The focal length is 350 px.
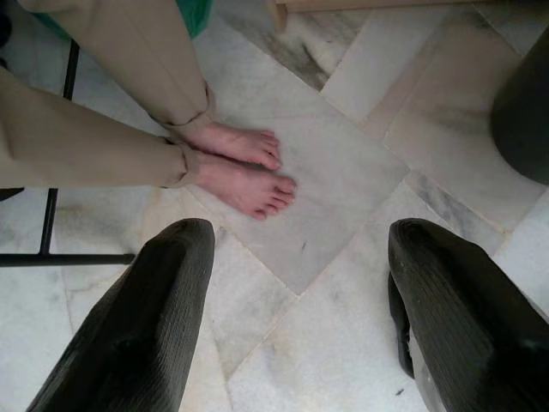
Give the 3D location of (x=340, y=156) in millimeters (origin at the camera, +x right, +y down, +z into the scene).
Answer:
(122, -90, 657)

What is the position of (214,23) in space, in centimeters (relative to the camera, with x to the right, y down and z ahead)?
(-13.4, -39.3, 74.7)

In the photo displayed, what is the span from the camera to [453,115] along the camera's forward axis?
621 mm

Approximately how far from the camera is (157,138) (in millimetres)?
527

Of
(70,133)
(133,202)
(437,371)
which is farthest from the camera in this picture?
(133,202)

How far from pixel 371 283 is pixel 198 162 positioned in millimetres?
375

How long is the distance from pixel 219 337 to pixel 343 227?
322 mm

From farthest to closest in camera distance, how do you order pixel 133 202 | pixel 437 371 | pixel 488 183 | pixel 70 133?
pixel 133 202, pixel 488 183, pixel 70 133, pixel 437 371

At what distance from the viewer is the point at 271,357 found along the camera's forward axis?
63.8 centimetres

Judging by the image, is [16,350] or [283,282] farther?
[16,350]

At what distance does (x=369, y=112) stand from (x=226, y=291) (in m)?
0.44

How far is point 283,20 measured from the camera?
2.263 ft

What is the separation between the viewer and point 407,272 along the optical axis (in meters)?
0.09

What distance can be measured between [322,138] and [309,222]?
0.17 m

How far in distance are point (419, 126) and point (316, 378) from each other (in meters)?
0.50

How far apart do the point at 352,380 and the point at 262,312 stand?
0.660 ft

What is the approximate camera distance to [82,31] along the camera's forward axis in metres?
0.33

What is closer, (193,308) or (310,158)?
(193,308)

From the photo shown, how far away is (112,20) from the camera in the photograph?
1.069 feet

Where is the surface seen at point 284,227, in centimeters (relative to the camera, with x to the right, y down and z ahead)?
(1.6, 4.5, 66.3)

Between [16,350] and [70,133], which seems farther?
[16,350]

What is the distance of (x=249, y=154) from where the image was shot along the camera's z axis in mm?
647

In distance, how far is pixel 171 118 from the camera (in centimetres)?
52.3
